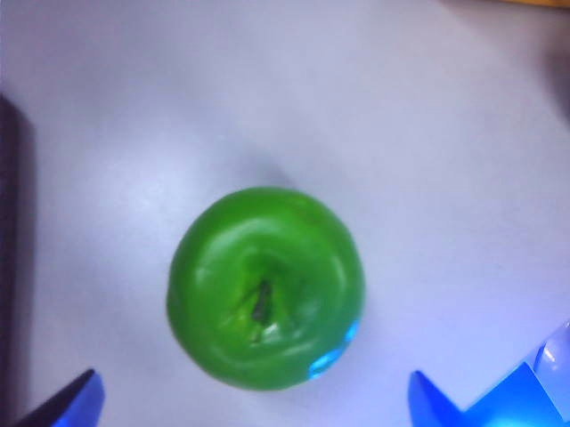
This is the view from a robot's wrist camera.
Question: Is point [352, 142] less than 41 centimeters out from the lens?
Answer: Yes.

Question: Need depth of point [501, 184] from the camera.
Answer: ~22.9 centimeters.

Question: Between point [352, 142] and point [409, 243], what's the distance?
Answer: ~6.4 centimeters.

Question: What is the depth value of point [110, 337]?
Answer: ~19.9 centimeters.

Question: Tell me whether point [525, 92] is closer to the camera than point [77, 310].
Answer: No.

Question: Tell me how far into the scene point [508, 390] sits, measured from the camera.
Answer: ~20.8 centimeters.

